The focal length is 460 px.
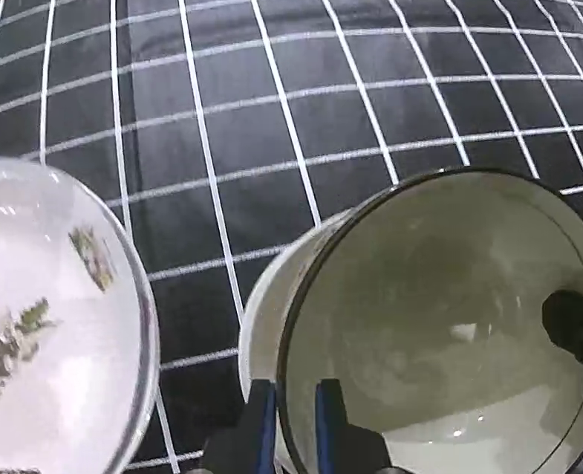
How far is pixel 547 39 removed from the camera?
334mm

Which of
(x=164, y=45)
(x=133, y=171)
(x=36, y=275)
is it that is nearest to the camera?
(x=36, y=275)

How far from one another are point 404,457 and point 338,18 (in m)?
0.293

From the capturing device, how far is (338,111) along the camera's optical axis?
28.4cm

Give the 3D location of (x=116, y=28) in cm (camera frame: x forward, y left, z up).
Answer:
(29.4, 12.8, 15.6)

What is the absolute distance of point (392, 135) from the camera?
28.2cm

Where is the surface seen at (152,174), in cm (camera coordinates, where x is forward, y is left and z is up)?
(26.0, 8.2, 3.8)

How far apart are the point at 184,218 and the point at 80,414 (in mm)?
122

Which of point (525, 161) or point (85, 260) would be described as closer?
point (85, 260)

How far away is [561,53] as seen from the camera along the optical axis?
1.082 ft

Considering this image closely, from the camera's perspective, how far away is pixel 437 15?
324 millimetres

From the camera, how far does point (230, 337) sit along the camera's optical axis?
9.26 inches

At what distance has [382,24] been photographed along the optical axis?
31.3 cm

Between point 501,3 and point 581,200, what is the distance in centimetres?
19.4

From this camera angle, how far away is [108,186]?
25.5cm

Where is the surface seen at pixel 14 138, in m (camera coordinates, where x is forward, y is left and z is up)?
(0.261, 0.186, 0.069)

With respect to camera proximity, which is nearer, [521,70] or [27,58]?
[27,58]

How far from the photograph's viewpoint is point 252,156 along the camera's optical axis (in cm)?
26.8

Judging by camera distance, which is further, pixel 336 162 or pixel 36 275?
pixel 336 162

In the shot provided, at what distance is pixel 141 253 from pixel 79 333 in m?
0.057

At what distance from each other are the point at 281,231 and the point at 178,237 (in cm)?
5.8

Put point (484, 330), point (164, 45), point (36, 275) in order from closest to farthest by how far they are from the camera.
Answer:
point (484, 330), point (36, 275), point (164, 45)

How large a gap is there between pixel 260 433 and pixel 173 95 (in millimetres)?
240
